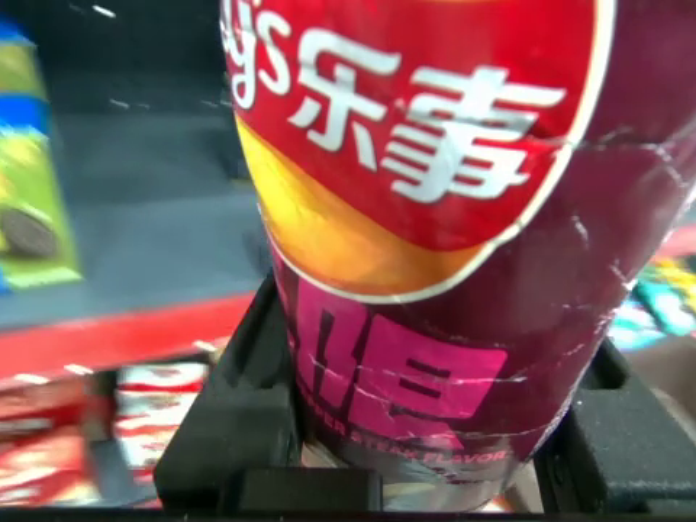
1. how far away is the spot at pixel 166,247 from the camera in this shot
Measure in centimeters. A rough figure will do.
About 42 cm.
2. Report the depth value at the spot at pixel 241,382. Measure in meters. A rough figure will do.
About 0.08 m.
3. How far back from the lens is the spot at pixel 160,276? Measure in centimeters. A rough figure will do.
Looks like 40 cm.
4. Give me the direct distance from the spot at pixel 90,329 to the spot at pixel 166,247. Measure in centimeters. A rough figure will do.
I get 9 cm.
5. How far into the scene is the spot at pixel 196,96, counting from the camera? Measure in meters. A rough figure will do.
I'd say 0.57 m.
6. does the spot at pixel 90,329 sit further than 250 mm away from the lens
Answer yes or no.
Yes.
